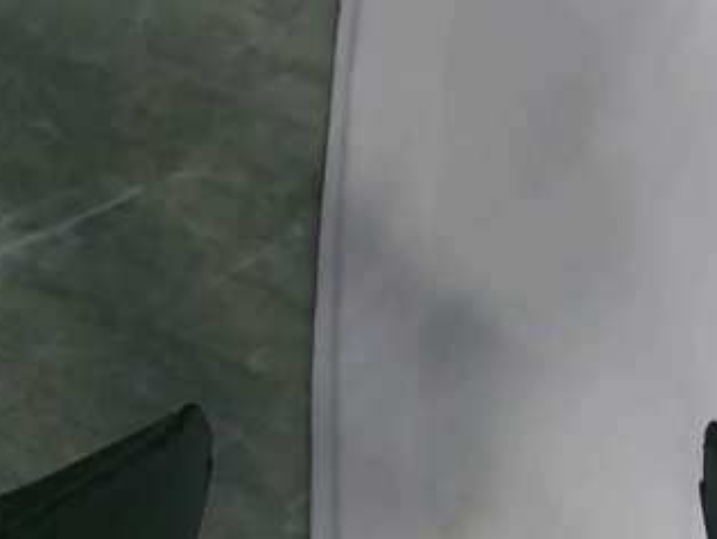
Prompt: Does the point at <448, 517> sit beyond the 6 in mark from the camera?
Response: yes

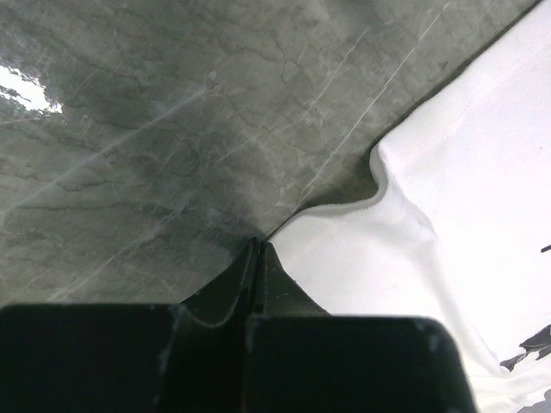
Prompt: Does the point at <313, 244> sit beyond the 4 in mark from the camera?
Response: yes

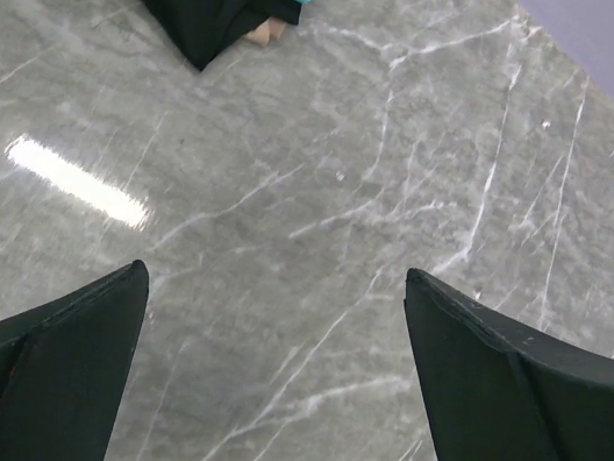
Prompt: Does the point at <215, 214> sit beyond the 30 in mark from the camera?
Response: no

